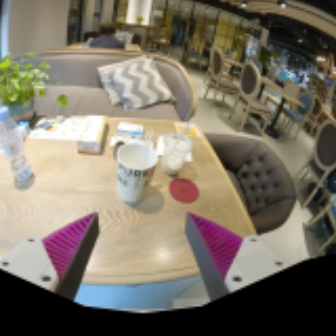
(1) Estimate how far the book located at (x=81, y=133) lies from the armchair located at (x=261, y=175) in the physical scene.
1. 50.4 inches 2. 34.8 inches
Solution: 2
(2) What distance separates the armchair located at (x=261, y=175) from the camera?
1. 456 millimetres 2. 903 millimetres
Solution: 2
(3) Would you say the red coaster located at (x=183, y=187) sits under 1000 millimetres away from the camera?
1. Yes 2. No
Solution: 1
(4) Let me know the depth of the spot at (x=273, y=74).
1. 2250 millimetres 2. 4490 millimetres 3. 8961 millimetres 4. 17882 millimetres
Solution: 2
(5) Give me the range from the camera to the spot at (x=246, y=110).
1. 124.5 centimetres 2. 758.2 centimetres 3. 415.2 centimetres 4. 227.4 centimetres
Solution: 4
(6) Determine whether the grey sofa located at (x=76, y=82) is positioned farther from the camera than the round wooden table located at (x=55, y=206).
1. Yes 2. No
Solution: 1
